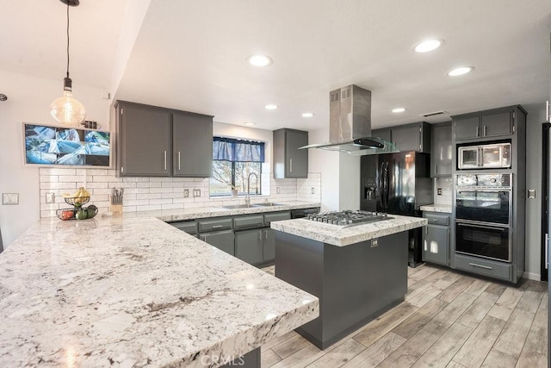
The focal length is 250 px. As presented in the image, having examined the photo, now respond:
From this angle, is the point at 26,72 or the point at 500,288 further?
the point at 500,288

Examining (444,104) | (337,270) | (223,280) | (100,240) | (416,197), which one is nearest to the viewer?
(223,280)

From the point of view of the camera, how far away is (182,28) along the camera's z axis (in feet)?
4.91

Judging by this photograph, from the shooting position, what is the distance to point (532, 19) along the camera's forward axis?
1.42 meters

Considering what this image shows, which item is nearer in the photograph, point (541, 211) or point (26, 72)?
point (26, 72)

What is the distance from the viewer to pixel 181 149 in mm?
3279

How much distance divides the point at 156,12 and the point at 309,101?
1.84 meters

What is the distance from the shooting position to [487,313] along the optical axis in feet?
8.27

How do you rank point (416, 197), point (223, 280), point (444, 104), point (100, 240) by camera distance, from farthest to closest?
point (416, 197) → point (444, 104) → point (100, 240) → point (223, 280)

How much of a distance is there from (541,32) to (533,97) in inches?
68.7

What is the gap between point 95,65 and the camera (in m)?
2.46

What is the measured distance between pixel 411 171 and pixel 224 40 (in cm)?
339

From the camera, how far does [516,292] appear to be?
2.98 m

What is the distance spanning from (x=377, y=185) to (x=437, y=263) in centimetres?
144

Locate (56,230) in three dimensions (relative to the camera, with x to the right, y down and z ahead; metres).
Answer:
(-1.68, 0.36, 1.95)

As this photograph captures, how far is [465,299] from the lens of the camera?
2820 millimetres

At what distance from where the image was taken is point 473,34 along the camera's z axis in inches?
61.6

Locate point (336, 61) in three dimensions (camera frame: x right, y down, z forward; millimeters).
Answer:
(457, -920, 1914)

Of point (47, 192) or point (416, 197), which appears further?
point (416, 197)

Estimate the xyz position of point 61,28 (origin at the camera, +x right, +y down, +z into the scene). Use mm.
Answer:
(-1615, -1170, 1920)

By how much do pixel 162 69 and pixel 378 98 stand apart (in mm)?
2173

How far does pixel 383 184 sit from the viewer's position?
4207 millimetres

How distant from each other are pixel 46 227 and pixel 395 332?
3057 mm
